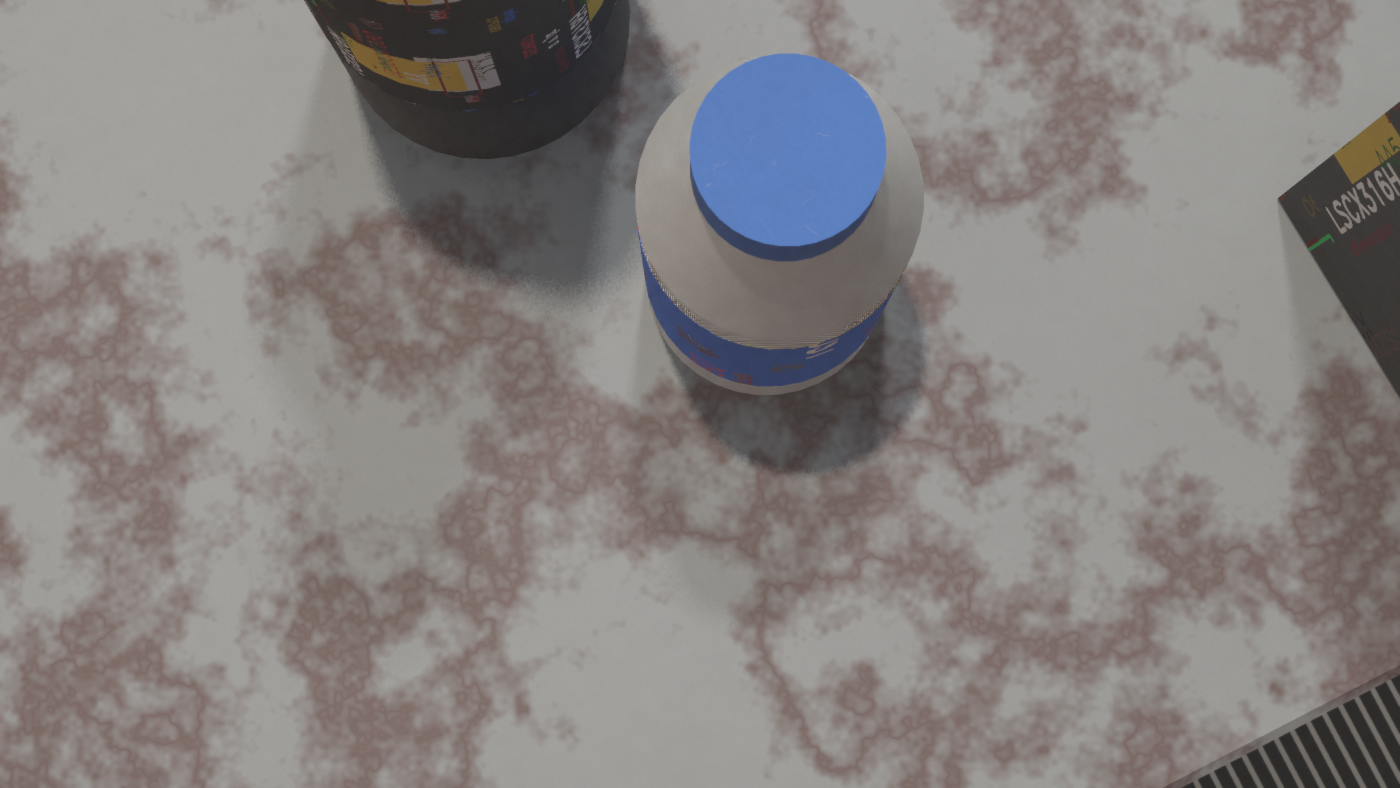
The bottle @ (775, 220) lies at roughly 0.335 m from the camera.
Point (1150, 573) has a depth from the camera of 0.441 m.
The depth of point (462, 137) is 0.433 m.
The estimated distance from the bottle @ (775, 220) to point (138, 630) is 0.178 m.
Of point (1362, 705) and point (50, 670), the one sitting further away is point (1362, 705).
